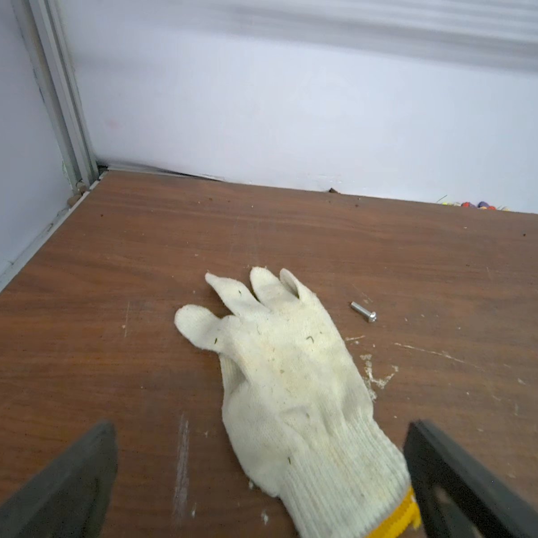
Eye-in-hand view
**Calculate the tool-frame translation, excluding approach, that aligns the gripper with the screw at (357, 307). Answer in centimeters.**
right 9.1 centimeters; down 6.8 centimeters

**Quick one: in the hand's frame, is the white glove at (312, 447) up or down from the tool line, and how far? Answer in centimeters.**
down 8.6 centimeters

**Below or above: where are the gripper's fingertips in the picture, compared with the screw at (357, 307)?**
below

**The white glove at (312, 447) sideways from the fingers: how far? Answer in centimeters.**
right 3.4 centimeters

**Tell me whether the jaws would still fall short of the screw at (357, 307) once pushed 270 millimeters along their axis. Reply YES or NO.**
NO

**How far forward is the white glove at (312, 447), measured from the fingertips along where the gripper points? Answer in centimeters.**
about 5.4 centimeters

